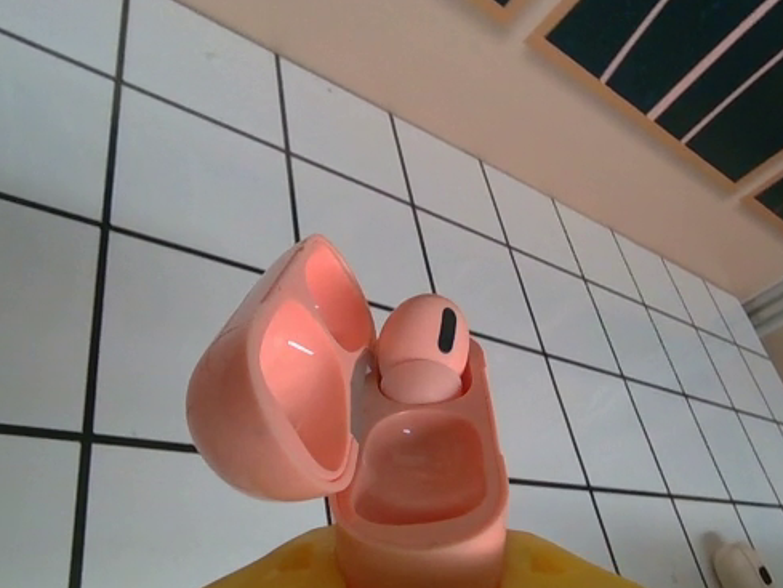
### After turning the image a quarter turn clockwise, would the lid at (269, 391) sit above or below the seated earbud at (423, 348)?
above

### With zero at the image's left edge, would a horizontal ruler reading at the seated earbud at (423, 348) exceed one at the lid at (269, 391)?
yes

